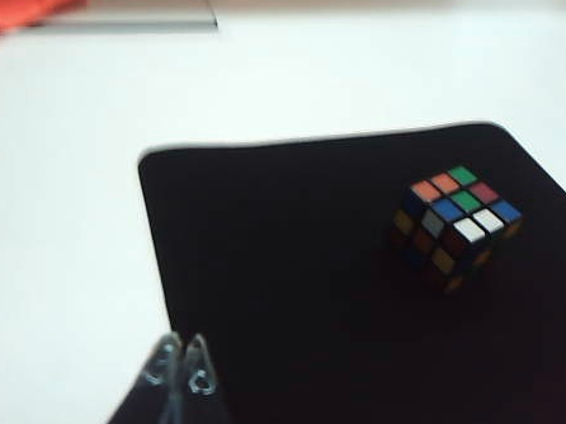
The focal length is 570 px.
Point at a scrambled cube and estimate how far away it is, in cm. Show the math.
Location: (452, 222)
Edge pixels: (408, 264), (487, 185)
Apparent size = √((487 − 408)² + (264 − 185)²) = 112 px
True size ≈ 7.9 cm
Depth = focal length × true size ÷ apparent size = 570 × 7.9 ÷ 112 = 40.2 cm
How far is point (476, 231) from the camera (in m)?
0.374
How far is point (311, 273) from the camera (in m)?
0.402
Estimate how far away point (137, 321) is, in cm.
35.8
